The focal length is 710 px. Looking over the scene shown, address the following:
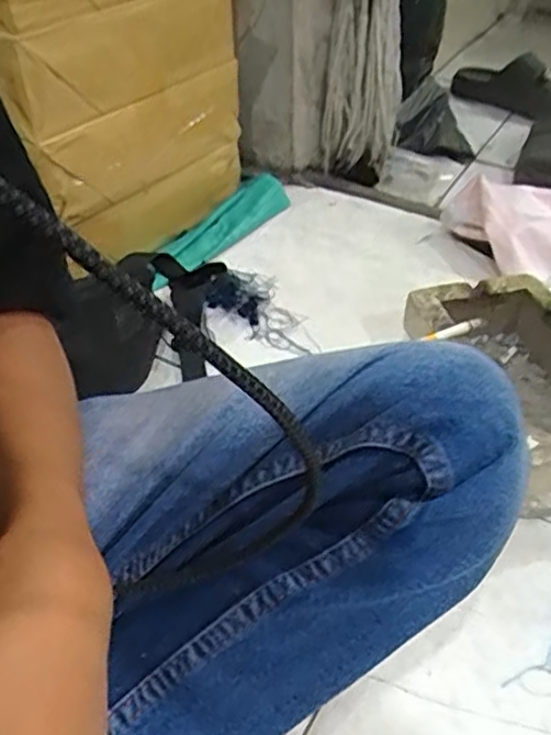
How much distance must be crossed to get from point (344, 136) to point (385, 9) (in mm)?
154

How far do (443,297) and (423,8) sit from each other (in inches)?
24.32

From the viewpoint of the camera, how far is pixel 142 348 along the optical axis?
26.98 inches

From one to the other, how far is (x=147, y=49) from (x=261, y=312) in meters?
0.278

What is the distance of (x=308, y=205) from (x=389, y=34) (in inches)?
9.15

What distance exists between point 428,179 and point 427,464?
35.64 inches

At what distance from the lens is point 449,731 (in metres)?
0.432

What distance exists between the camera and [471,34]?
1.515 m

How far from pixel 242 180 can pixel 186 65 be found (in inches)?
6.84

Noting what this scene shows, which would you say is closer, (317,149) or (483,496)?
(483,496)

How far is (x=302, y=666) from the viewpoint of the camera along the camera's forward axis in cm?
30.4

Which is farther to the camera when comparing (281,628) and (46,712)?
(281,628)

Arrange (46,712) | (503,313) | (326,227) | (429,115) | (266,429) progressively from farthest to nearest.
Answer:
1. (429,115)
2. (326,227)
3. (503,313)
4. (266,429)
5. (46,712)

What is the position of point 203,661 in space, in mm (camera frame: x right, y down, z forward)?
(-31, 128, 298)

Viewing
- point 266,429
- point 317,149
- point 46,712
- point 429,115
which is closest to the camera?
point 46,712

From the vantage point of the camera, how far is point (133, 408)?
0.372 meters

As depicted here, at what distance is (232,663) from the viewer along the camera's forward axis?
29.9 centimetres

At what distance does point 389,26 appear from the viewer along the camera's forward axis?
90.5 centimetres

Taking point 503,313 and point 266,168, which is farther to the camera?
point 266,168

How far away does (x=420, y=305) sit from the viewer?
649 mm

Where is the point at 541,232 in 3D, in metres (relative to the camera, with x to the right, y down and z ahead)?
(0.307, -0.154, 0.830)

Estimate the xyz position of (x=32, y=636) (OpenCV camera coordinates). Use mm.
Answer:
(-62, 68, 175)

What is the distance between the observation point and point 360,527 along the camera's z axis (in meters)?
0.305
